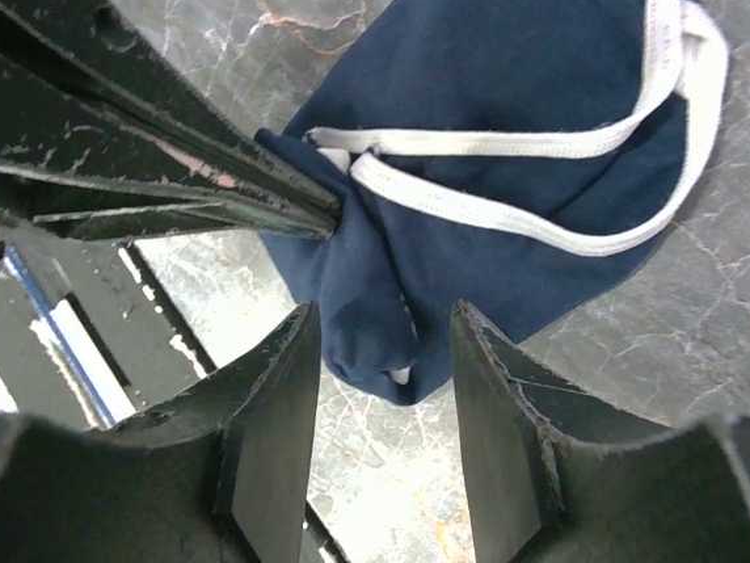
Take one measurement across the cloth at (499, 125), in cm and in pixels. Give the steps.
Real span ≈ 13.7 cm
Endpoints: (273, 259), (701, 6)
Span in the image = √((701 - 273)² + (259 - 6)²) = 497 px
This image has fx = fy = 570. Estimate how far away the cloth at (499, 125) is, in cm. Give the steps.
Depth = focal length × real span / span in the image = 570 × 13.7 / 497 = 15.7 cm
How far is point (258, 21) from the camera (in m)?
0.199
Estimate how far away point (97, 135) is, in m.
0.116
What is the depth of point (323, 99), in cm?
18.0
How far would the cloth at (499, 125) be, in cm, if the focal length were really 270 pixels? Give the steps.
Depth = focal length × real span / span in the image = 270 × 13.7 / 497 = 7.4 cm
